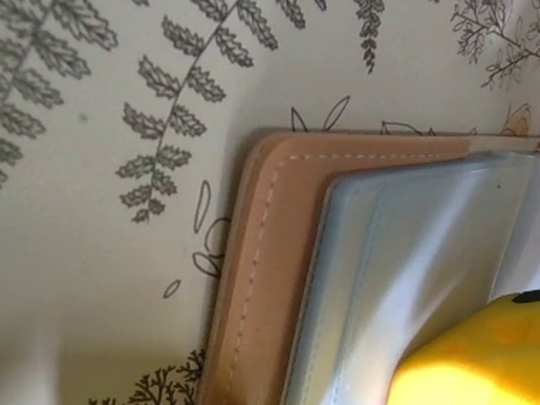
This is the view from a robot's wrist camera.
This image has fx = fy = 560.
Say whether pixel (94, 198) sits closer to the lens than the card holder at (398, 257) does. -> yep
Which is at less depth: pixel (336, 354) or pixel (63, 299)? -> pixel (63, 299)
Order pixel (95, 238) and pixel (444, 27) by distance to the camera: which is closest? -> pixel (95, 238)
